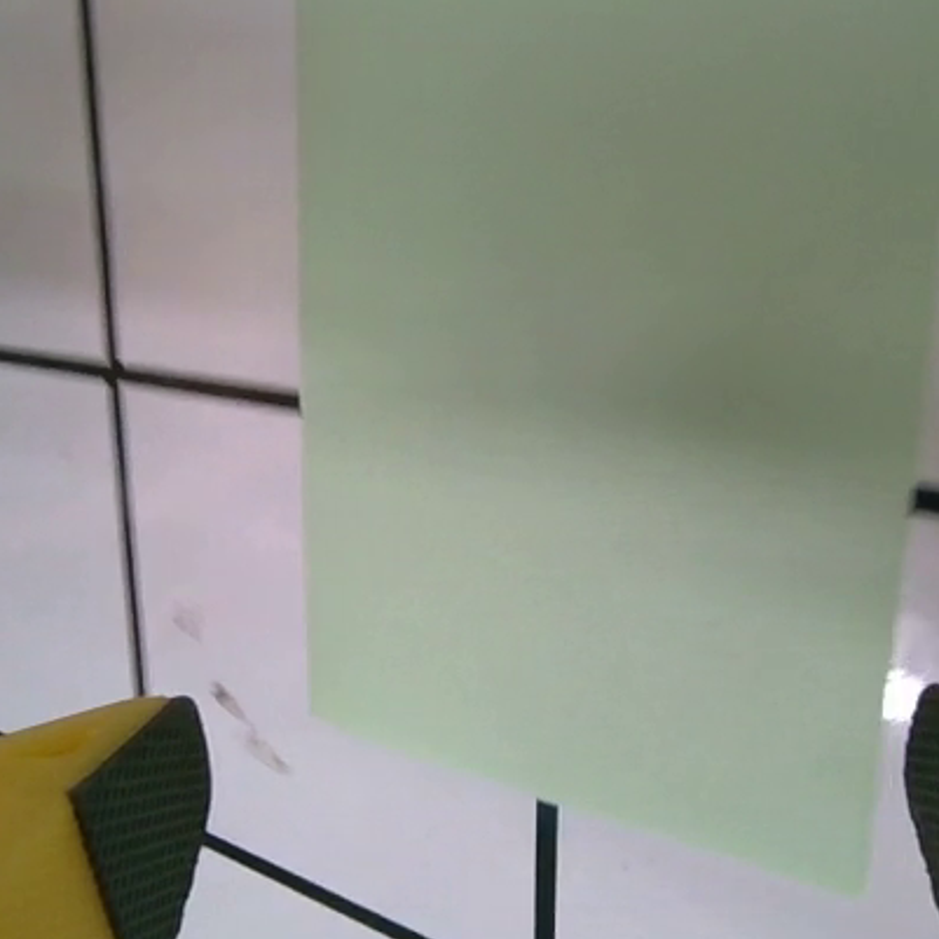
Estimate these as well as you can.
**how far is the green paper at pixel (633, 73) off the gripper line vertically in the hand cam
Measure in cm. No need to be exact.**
up: 6

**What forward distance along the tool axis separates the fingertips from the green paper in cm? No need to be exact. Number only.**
6

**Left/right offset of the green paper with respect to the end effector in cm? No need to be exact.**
right: 1

